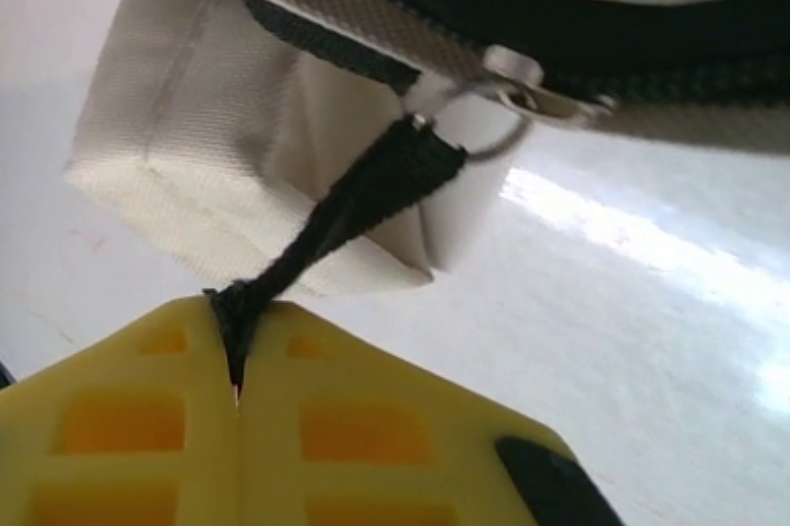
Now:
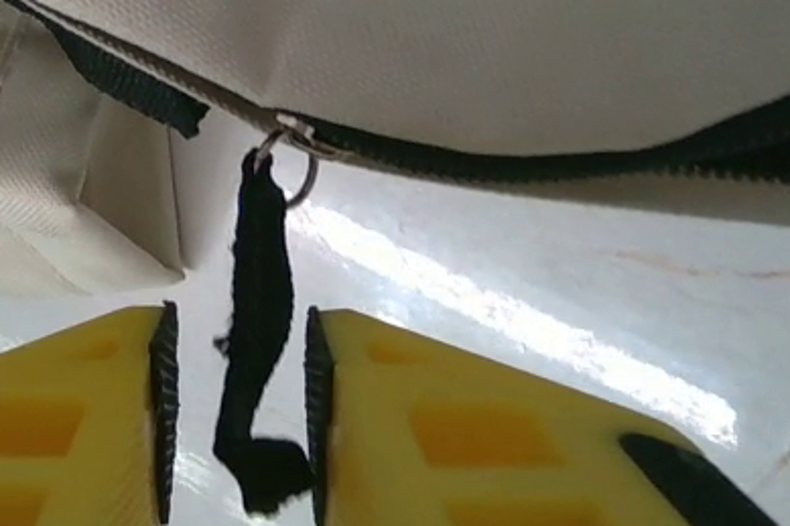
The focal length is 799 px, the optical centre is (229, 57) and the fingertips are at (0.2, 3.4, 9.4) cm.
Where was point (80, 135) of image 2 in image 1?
[270, 96]
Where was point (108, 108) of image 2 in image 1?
[310, 65]
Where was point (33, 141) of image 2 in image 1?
[218, 103]
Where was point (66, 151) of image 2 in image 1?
[252, 113]
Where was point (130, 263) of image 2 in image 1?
[357, 257]
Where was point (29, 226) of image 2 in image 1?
[219, 204]
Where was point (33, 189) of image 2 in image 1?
[215, 158]
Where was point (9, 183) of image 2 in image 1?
[190, 152]
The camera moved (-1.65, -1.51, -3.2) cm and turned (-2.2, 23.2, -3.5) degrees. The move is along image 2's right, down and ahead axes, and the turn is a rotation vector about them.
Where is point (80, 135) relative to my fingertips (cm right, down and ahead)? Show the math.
Match in image 1: (270, 96)
Lens distortion: small
Corrected for the turn = (270, 96) rotated by (2.2, -23.2, 3.5) degrees = (-67, 59)
Shift in x = -67 − 80 = -147 px
Pixels from centre = -67 − 229 = -296 px
Depth = (focal length × move right − pixels from centre × move ahead) ÷ shift = (799 × (-1.65) − (-296) × (-3.2)) ÷ (-147) = (-1318.35 − 947.2) ÷ (-147) = -2265.55 ÷ (-147) = 15.4 cm
Right of the camera = (x − centre x) × depth ÷ focal length = (80 − 229) × 15.4 ÷ 799 = -2.9 cm
Down from the camera = (y − centre y) × depth ÷ focal length = (135 − 57) × 15.4 ÷ 799 = 1.5 cm
From the fingertips = (right, down, depth) − fingertips = (-2.9, 1.5, 15.4) − (0.2, 3.4, 9.4) = (-3.1, -1.9, 6.0) cm
Is that point where the fingertips would close? no
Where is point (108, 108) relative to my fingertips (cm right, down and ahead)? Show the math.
Match in image 1: (310, 65)
Lens distortion: small
Corrected for the turn = (310, 65) rotated by (2.2, -23.2, 3.5) degrees = (-21, 28)
Shift in x = -21 − 108 = -129 px
Pixels from centre = -21 − 229 = -250 px
Depth = (focal length × move right − pixels from centre × move ahead) ÷ shift = (799 × (-1.65) − (-250) × (-3.2)) ÷ (-129) = (-1318.35 − 800) ÷ (-129) = -2118.35 ÷ (-129) = 16.4 cm
Right of the camera = (x − centre x) × depth ÷ focal length = (108 − 229) × 16.4 ÷ 799 = -2.5 cm
Down from the camera = (y − centre y) × depth ÷ focal length = (108 − 57) × 16.4 ÷ 799 = 1.0 cm
From the fingertips = (right, down, depth) − fingertips = (-2.5, 1.0, 16.4) − (0.2, 3.4, 9.4) = (-2.7, -2.4, 7.0) cm
Is that point where the fingertips would close? no
